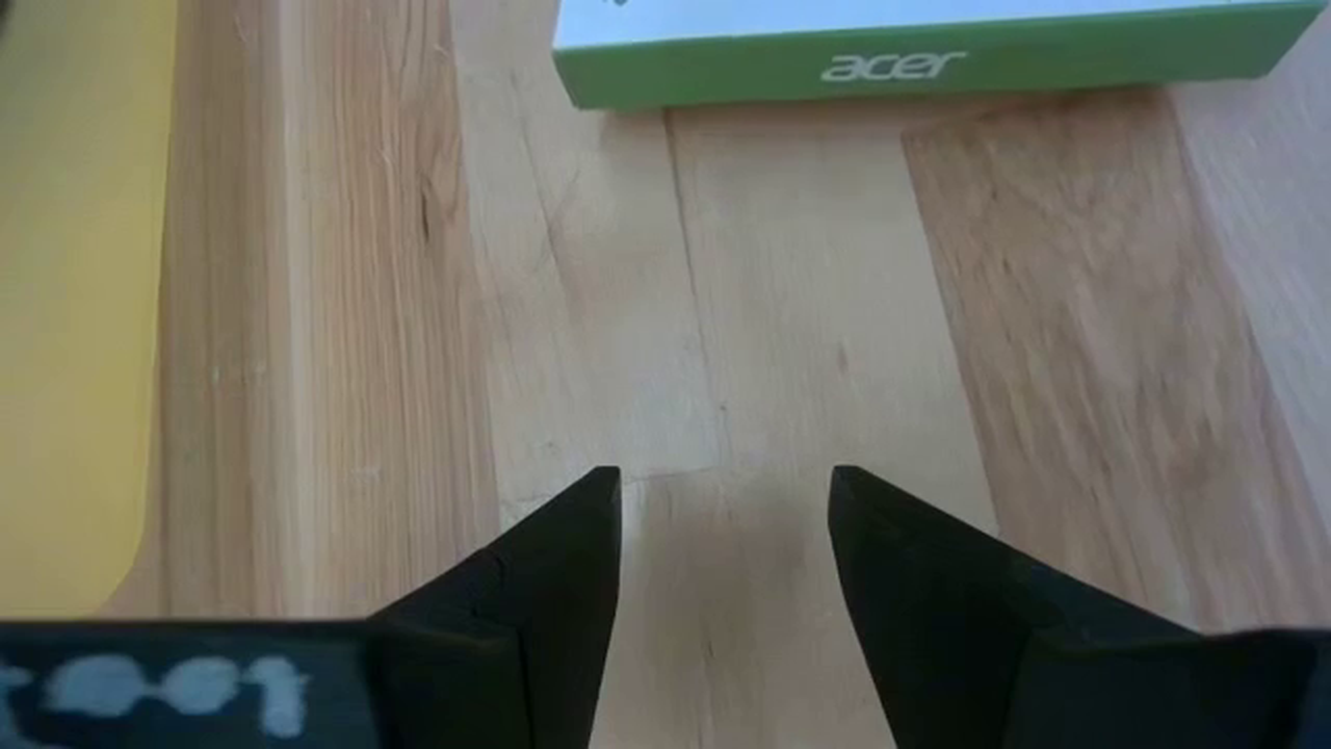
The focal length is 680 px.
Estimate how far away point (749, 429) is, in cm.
12.4
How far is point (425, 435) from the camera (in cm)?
13.5
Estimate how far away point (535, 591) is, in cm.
6.6
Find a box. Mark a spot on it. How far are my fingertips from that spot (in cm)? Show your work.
Where the fingertips would meet: pixel (732, 498), depth ≈ 11.0 cm
Box: pixel (649, 53), depth ≈ 11.4 cm
Forward = object depth - fingertip depth = 11.4 - 11.0 = 0.4 cm
Right of the fingertips ≈ -1.4 cm
Down from the fingertips ≈ -7.5 cm
Total distance = √(forward² + right² + down²) = √(0.4² + (-1.4)² + (-7.5)²) = 7.6 cm
